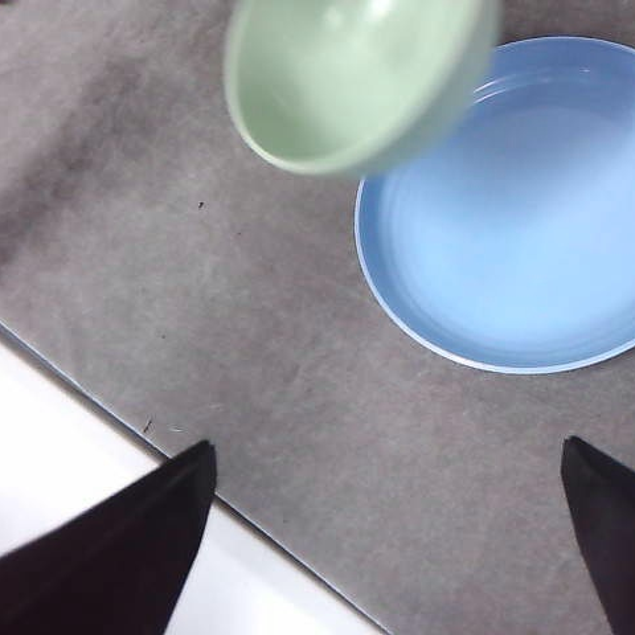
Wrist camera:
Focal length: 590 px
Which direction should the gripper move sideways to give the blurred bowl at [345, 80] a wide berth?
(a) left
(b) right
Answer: b
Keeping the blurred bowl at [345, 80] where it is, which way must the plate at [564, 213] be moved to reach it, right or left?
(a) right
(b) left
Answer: b
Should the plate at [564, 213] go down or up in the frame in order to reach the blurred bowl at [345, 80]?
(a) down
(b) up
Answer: b
